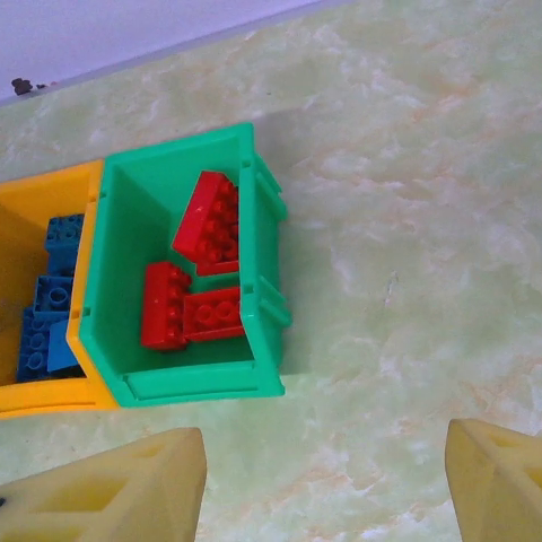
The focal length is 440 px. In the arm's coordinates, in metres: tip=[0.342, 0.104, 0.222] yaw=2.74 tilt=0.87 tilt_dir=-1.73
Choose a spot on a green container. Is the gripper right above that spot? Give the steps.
Green container: pixel (148, 183)
Spot straight below the gripper: (414, 454)
Error right in the picture: about -0.181 m
Error up in the picture: about 0.201 m
Picture right, in the arm's axes = (cos(yaw), sin(yaw)) = (cos(2.74), sin(2.74)) = (-0.920, 0.391)
Picture up, in the arm's axes = (-sin(yaw), cos(yaw)) = (-0.391, -0.920)
Move = error right * picture right + error up * picture up = -0.181 * (-0.920, 0.391) + 0.201 * (-0.391, -0.920) = (0.088, -0.256) m
Goal = tip + move = (0.342, 0.104) + (0.088, -0.256) = (0.430, -0.152) m
Distance to move = sqrt(0.088^2 + (-0.256)^2) = 0.271 m
Lined up (within 0.02 m)? 0.271 >= 0.02, so no
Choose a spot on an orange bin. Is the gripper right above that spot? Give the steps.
Orange bin: pixel (2, 262)
Spot straight below the gripper: (414, 454)
Error right in the picture: about -0.310 m
Error up in the picture: about 0.150 m
Picture right, in the arm's axes = (cos(yaw), sin(yaw)) = (cos(2.74), sin(2.74)) = (-0.920, 0.391)
Picture up, in the arm's axes = (-sin(yaw), cos(yaw)) = (-0.391, -0.920)
Move = error right * picture right + error up * picture up = -0.310 * (-0.920, 0.391) + 0.150 * (-0.391, -0.920) = (0.227, -0.259) m
Goal = tip + move = (0.342, 0.104) + (0.227, -0.259) = (0.569, -0.155) m
Distance to move = sqrt(0.227^2 + (-0.259)^2) = 0.344 m
Lined up (within 0.02 m)? 0.344 >= 0.02, so no
